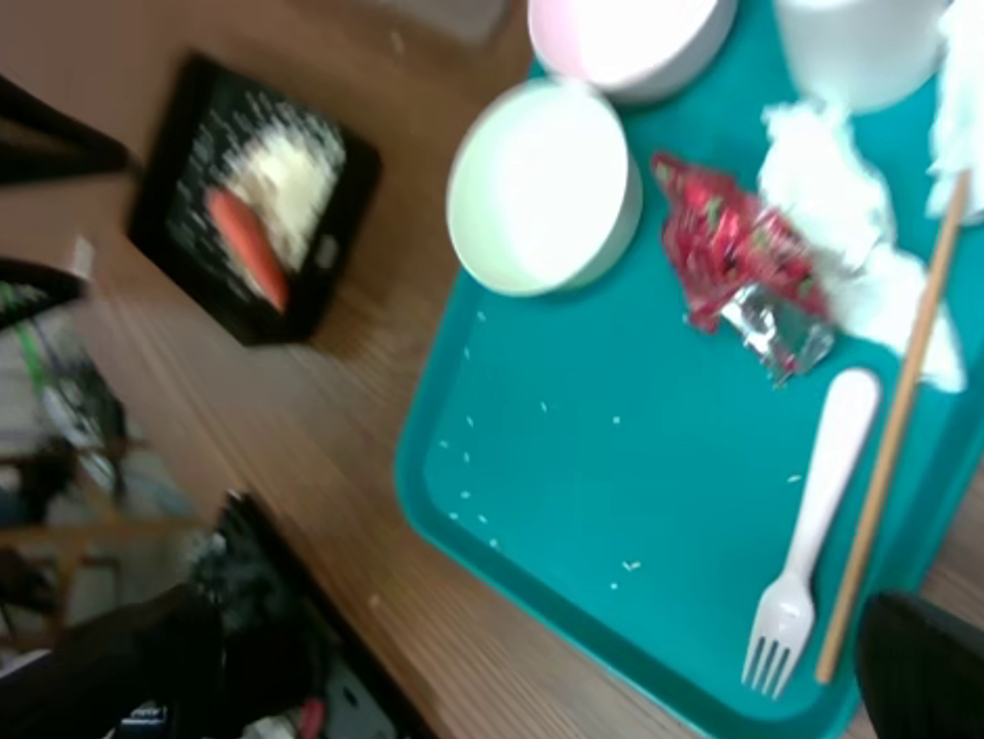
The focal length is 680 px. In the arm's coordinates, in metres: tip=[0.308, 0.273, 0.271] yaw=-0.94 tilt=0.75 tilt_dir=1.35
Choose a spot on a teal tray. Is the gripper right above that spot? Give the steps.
Teal tray: pixel (608, 440)
Where the gripper would land: (832, 503)
Offset right in the picture ≈ -0.120 m
Offset up in the picture ≈ 0.029 m
Picture right, in the arm's axes = (cos(yaw), sin(yaw)) = (cos(-0.94), sin(-0.94)) = (0.590, -0.808)
Picture up, in the arm's axes = (-sin(yaw), cos(yaw)) = (0.808, 0.590)
Move = offset right × picture right + offset up × picture up = -0.120 × (0.590, -0.808) + 0.029 × (0.808, 0.590) = (-0.047, 0.114) m
New position = tip + move = (0.308, 0.273) + (-0.047, 0.114) = (0.261, 0.387) m
Length of the move = √((-0.047)² + 0.114²) = 0.123 m
Lined up (within 0.02 m)? 0.123 ≥ 0.02, so no
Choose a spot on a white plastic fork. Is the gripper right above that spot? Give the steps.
White plastic fork: pixel (784, 620)
Where the gripper would land: (832, 503)
Offset right in the picture ≈ -0.025 m
Offset up in the picture ≈ -0.058 m
Picture right, in the arm's axes = (cos(yaw), sin(yaw)) = (cos(-0.94), sin(-0.94)) = (0.590, -0.808)
Picture up, in the arm's axes = (-sin(yaw), cos(yaw)) = (0.808, 0.590)
Move = offset right × picture right + offset up × picture up = -0.025 × (0.590, -0.808) + (-0.058) × (0.808, 0.590) = (-0.062, -0.014) m
New position = tip + move = (0.308, 0.273) + (-0.062, -0.014) = (0.246, 0.259) m
Length of the move = √((-0.062)² + (-0.014)²) = 0.064 m
Lined up (within 0.02 m)? 0.064 ≥ 0.02, so no
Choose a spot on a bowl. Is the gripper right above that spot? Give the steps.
Bowl: pixel (547, 185)
Where the gripper would land: (832, 503)
Offset right in the picture ≈ -0.158 m
Offset up in the picture ≈ 0.186 m
Picture right, in the arm's axes = (cos(yaw), sin(yaw)) = (cos(-0.94), sin(-0.94)) = (0.590, -0.808)
Picture up, in the arm's axes = (-sin(yaw), cos(yaw)) = (0.808, 0.590)
Move = offset right × picture right + offset up × picture up = -0.158 × (0.590, -0.808) + 0.186 × (0.808, 0.590) = (0.057, 0.237) m
New position = tip + move = (0.308, 0.273) + (0.057, 0.237) = (0.365, 0.510) m
Length of the move = √(0.057² + 0.237²) = 0.244 m
Lined up (within 0.02 m)? 0.244 ≥ 0.02, so no
